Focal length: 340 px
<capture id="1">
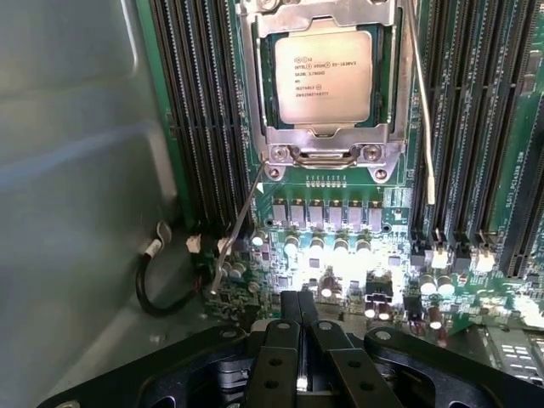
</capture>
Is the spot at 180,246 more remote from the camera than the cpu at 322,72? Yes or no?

yes

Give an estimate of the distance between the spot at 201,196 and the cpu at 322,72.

10.1cm

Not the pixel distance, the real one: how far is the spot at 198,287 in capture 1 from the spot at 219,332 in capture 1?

13.5cm

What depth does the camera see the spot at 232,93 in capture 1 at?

16.8cm

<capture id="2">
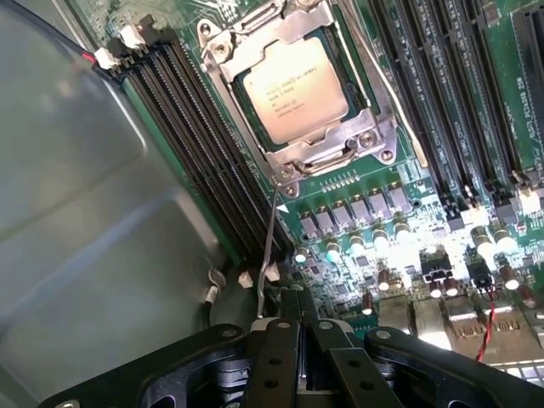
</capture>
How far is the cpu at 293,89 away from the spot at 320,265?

11.2cm

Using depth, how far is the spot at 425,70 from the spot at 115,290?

17.3cm

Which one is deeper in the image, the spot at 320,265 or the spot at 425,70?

the spot at 320,265

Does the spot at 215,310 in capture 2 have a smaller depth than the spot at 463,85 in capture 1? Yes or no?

no

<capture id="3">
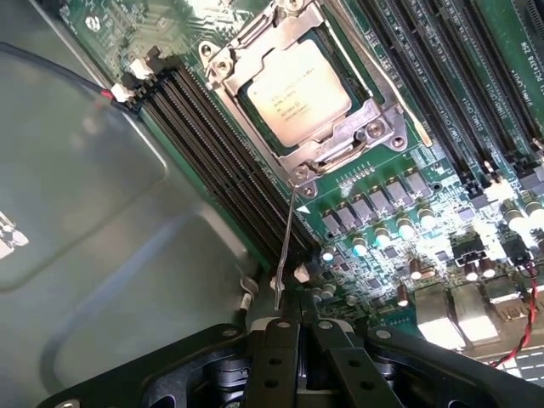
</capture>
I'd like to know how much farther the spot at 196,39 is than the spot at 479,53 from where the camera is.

3.5cm

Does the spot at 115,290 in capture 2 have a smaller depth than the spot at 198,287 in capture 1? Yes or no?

yes

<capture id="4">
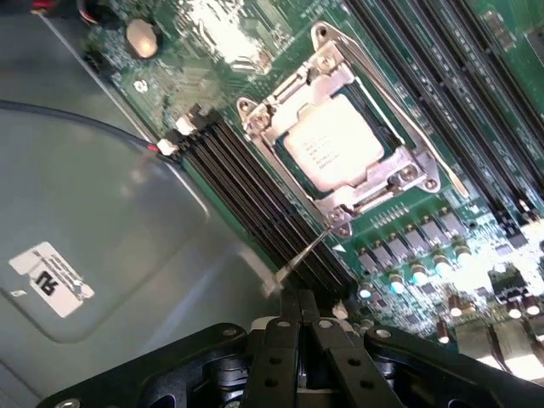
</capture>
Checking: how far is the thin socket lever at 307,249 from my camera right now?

21.8cm

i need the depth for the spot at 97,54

20.7cm

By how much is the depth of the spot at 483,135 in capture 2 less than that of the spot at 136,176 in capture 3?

3.7cm

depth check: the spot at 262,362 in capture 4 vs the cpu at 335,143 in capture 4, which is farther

the cpu at 335,143 in capture 4

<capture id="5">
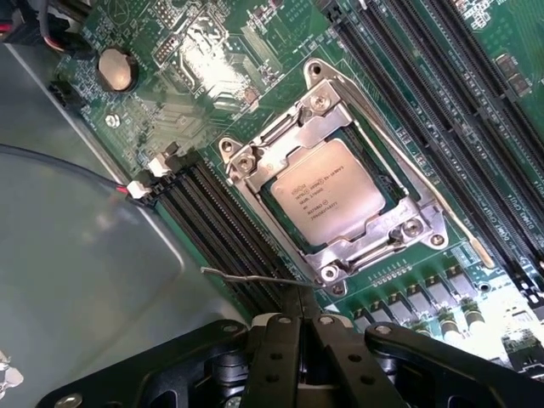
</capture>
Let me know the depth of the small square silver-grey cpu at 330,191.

15.5cm

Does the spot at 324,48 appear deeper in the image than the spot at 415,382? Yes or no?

yes

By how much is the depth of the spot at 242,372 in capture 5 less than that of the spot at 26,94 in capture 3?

6.1cm

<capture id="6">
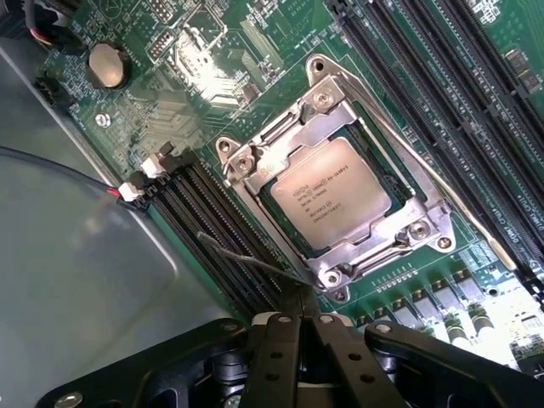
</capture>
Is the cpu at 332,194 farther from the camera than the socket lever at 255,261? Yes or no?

no

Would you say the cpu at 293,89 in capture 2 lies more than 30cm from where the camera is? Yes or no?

no

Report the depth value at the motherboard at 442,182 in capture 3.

17.4cm

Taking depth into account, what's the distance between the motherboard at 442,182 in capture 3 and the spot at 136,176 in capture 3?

16.8cm

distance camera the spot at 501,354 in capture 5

16.5cm

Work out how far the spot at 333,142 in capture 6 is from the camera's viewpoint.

14.2cm

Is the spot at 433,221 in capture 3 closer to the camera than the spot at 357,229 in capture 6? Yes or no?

no

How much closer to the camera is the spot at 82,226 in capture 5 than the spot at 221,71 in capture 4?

2.8cm

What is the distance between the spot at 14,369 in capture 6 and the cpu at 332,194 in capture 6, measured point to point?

13.2cm

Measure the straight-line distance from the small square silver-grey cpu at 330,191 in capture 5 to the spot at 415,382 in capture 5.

8.6cm

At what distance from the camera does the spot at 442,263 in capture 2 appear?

18.8cm

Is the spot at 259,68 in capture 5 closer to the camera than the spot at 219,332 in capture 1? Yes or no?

no

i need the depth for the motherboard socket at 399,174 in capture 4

17.5cm

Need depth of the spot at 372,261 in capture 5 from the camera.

16.3cm

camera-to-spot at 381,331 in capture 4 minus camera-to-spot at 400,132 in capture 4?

-6.6cm

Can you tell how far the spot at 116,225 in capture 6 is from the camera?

17.2cm

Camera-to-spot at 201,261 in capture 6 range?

18.6cm

